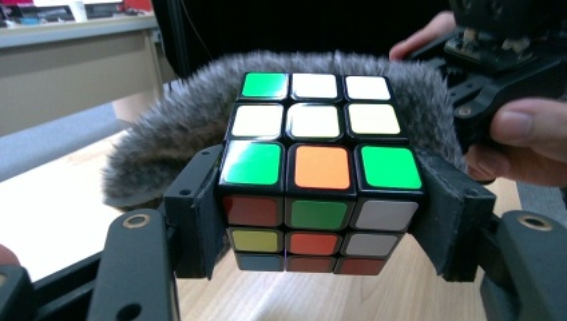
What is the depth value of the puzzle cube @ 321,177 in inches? 3.2 in
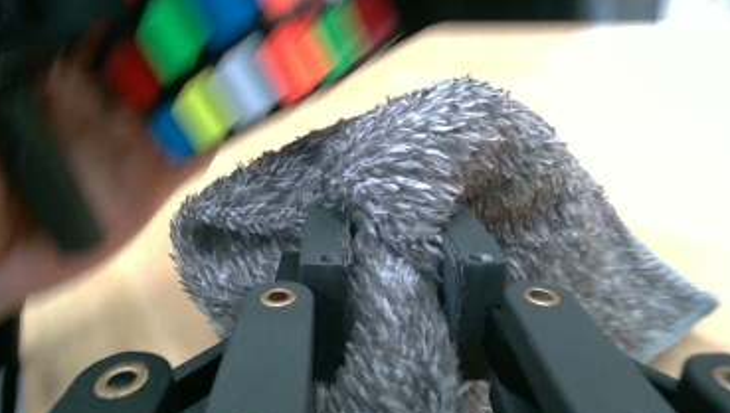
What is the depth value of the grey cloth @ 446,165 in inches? 3.5 in
